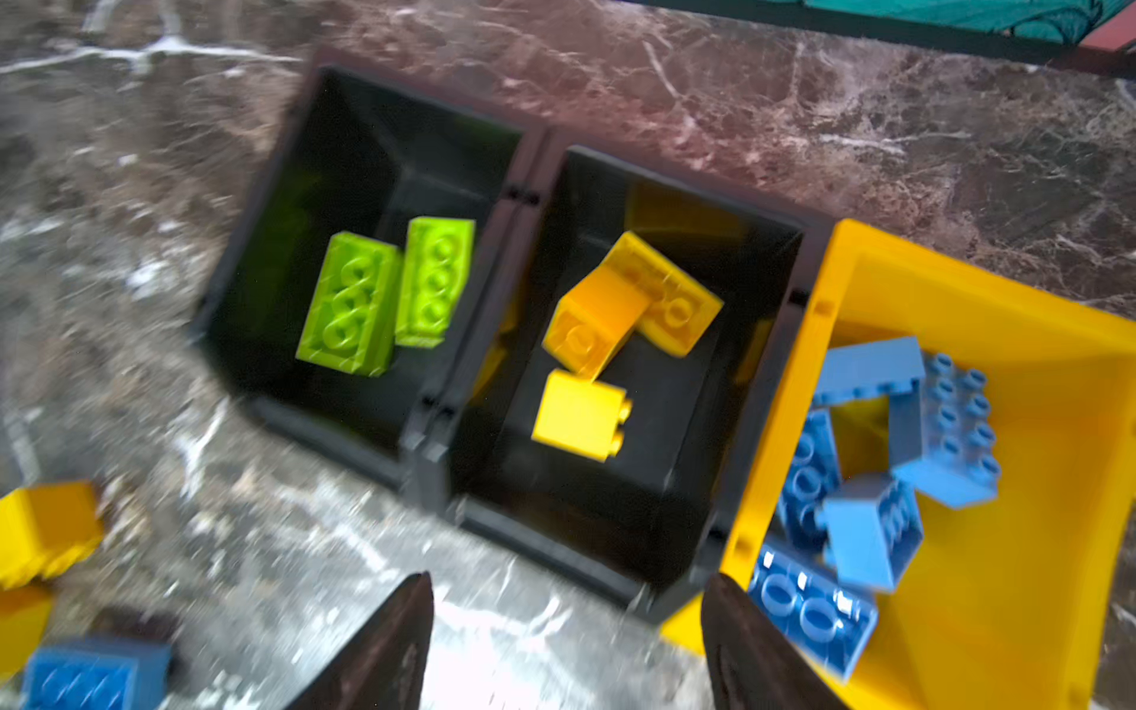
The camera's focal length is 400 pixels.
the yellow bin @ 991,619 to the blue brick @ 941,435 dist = 6.8 centimetres.
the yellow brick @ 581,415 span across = 3.9 centimetres.
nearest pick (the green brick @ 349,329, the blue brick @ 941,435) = The blue brick.
